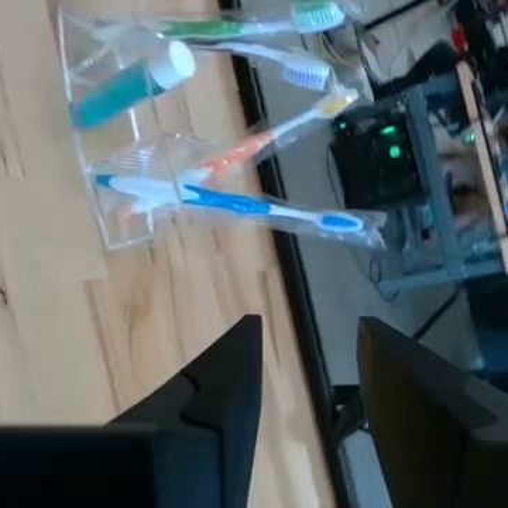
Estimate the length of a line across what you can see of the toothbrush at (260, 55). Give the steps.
Actual span ≈ 7.9 cm
Opposite edges: (219, 42), (327, 78)
Apparent span = √((327 − 219)² + (78 − 42)²) = 114 px
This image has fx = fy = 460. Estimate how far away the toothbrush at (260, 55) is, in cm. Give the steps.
Distance = focal length × actual span / apparent span = 460 × 7.9 / 114 = 31.9 cm
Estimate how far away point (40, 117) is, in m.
0.30
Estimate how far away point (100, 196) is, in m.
0.33
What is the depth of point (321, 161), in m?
2.84
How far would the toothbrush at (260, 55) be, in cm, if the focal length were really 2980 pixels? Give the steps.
Distance = focal length × actual span / apparent span = 2980 × 7.9 / 114 = 206.5 cm
